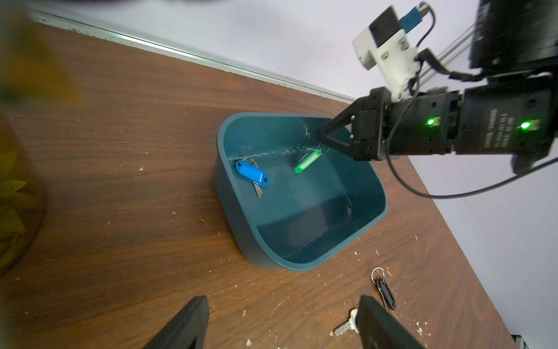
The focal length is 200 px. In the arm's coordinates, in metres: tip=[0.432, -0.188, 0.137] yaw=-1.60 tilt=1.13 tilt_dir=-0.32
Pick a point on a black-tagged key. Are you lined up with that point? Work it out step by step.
Black-tagged key: at (386, 291)
Where the gripper would land if it went straight down: (213, 312)
Offset right in the picture ≈ 0.263 m
Offset up in the picture ≈ 0.033 m
Picture right, in the arm's axes = (cos(yaw), sin(yaw)) = (cos(-1.60), sin(-1.60)) = (-0.029, -1.000)
Picture up, in the arm's axes = (-sin(yaw), cos(yaw)) = (1.000, -0.029)
Move = offset right · picture right + offset up · picture up = 0.263 · (-0.029, -1.000) + 0.033 · (1.000, -0.029) = (0.025, -0.264) m
New position = tip + move = (0.432, -0.188) + (0.025, -0.264) = (0.457, -0.452) m
Length of the move = √(0.025² + (-0.264)²) = 0.265 m
Lined up (within 0.02 m)? 0.265 ≥ 0.02, so no
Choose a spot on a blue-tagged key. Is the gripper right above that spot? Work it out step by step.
Blue-tagged key: at (251, 176)
Where the gripper would land if it went straight down: (213, 312)
Offset right in the picture ≈ 0.022 m
Offset up in the picture ≈ 0.145 m
Picture right, in the arm's axes = (cos(yaw), sin(yaw)) = (cos(-1.60), sin(-1.60)) = (-0.029, -1.000)
Picture up, in the arm's axes = (-sin(yaw), cos(yaw)) = (1.000, -0.029)
Move = offset right · picture right + offset up · picture up = 0.022 · (-0.029, -1.000) + 0.145 · (1.000, -0.029) = (0.144, -0.026) m
New position = tip + move = (0.432, -0.188) + (0.144, -0.026) = (0.576, -0.214) m
Length of the move = √(0.144² + (-0.026)²) = 0.146 m
Lined up (within 0.02 m)? 0.146 ≥ 0.02, so no
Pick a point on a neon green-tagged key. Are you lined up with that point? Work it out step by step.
Neon green-tagged key: at (307, 161)
Where the gripper would land if it went straight down: (213, 312)
Offset right in the picture ≈ 0.109 m
Offset up in the picture ≈ 0.196 m
Picture right, in the arm's axes = (cos(yaw), sin(yaw)) = (cos(-1.60), sin(-1.60)) = (-0.029, -1.000)
Picture up, in the arm's axes = (-sin(yaw), cos(yaw)) = (1.000, -0.029)
Move = offset right · picture right + offset up · picture up = 0.109 · (-0.029, -1.000) + 0.196 · (1.000, -0.029) = (0.193, -0.115) m
New position = tip + move = (0.432, -0.188) + (0.193, -0.115) = (0.625, -0.303) m
Length of the move = √(0.193² + (-0.115)²) = 0.225 m
Lined up (within 0.02 m)? 0.225 ≥ 0.02, so no
